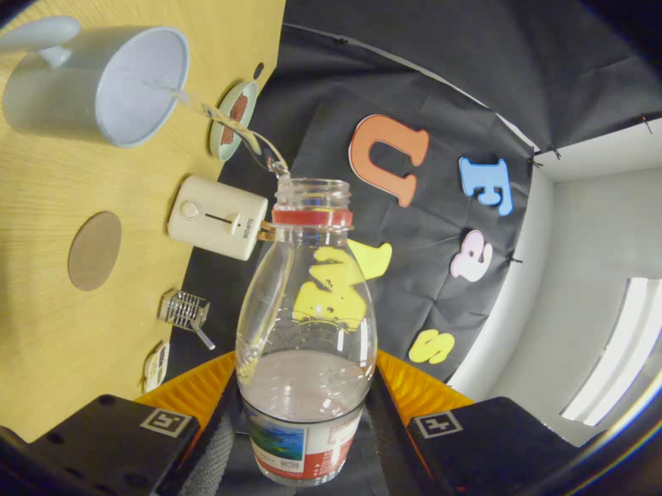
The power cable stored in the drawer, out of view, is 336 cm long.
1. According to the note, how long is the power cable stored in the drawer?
The power cable is 336 cm long.
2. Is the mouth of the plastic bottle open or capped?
The mouth of the bottle is open, with no cap on it.
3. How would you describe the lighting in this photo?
Bright indoor lighting
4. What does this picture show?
A gripper holds a clear plastic bottle near a pale blue-grey mug with liquid streaming between them, with a wooden table, a cream toaster and colourful letters on a black backdrop behind.
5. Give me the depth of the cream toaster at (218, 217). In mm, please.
419
